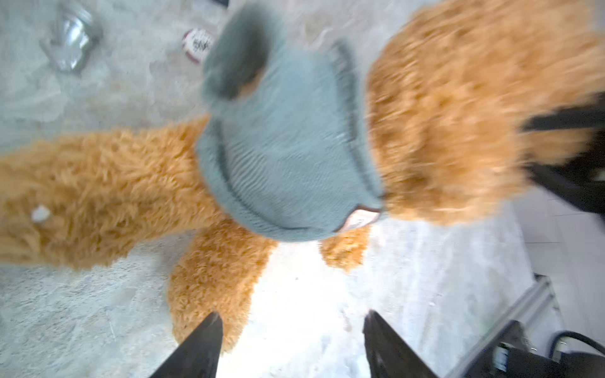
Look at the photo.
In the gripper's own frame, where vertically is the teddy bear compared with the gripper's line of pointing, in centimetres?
Should be 9.6 centimeters up.

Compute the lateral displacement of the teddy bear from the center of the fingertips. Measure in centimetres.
For the teddy bear: 8.7 centimeters to the right.

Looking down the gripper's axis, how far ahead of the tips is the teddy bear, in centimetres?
Roughly 4.9 centimeters.

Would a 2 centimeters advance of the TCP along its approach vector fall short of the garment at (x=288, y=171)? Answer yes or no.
yes

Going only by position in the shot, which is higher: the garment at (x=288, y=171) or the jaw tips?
In the shot, the garment at (x=288, y=171) appears higher than the jaw tips.

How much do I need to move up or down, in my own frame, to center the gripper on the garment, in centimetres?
5.3 centimeters up in the tool frame.

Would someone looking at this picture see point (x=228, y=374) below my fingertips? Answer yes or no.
Yes.

